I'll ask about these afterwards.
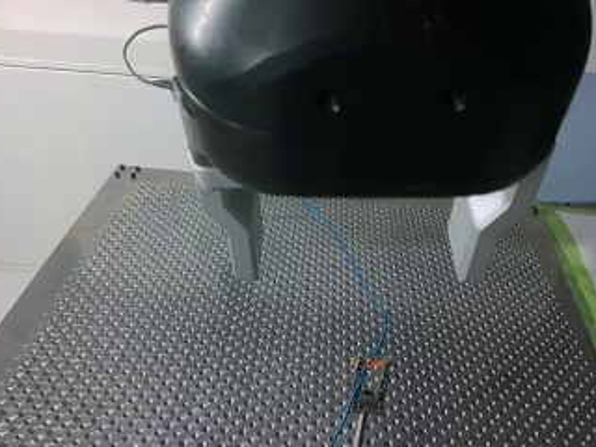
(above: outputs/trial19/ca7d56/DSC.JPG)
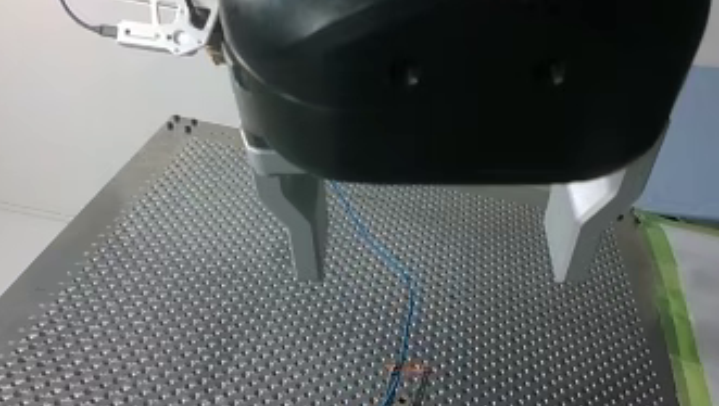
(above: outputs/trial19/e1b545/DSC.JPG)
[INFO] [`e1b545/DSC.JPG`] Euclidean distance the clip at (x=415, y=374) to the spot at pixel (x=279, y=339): 26.7 centimeters
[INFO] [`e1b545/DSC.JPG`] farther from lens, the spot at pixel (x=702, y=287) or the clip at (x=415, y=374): the spot at pixel (x=702, y=287)
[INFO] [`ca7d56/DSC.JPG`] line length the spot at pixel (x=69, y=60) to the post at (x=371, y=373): 132.1 centimeters
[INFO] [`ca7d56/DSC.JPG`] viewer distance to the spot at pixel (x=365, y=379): 49.9 centimeters
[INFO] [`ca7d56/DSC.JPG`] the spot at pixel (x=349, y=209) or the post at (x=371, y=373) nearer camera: the post at (x=371, y=373)
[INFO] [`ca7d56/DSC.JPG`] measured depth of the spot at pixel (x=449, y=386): 68.6 centimeters
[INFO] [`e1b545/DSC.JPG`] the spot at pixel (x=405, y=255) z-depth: 92.3 centimeters
